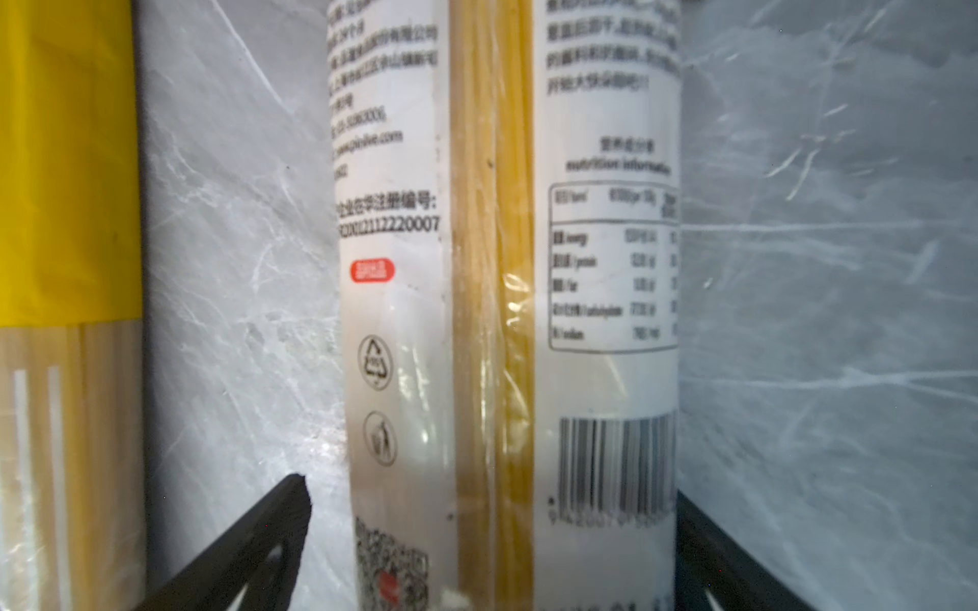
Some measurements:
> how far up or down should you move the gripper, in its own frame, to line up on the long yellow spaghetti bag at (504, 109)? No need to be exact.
9 cm up.
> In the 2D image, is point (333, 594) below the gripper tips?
Yes.
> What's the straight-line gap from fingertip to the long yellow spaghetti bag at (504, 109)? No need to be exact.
9 cm.
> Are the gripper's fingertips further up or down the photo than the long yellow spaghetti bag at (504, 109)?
Down.
